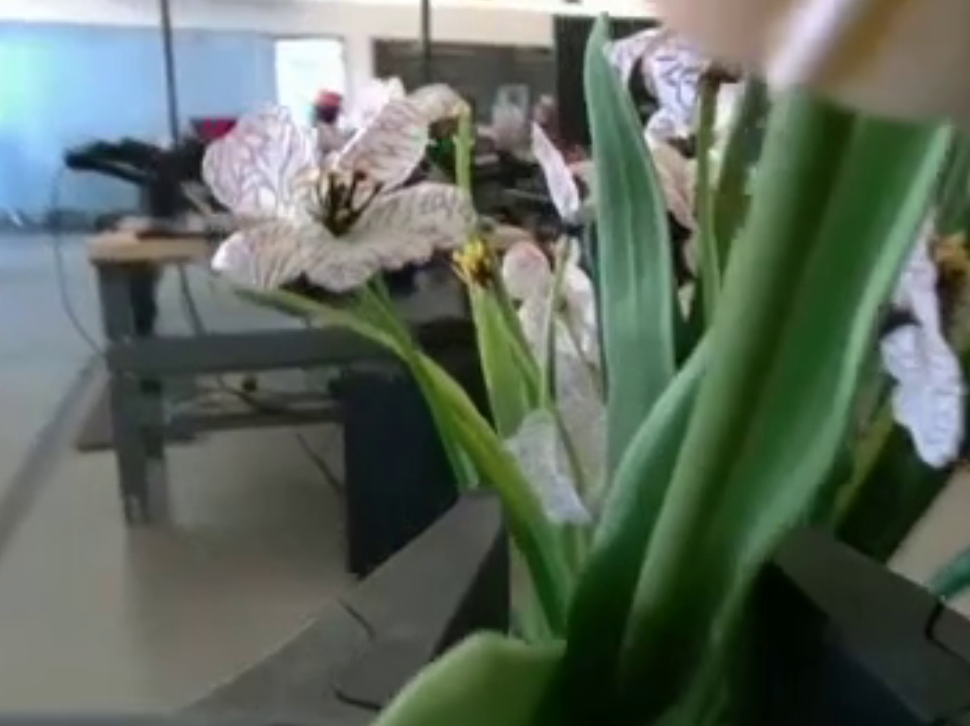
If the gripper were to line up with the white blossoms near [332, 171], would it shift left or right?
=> left
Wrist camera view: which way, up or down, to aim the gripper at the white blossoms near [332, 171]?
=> up
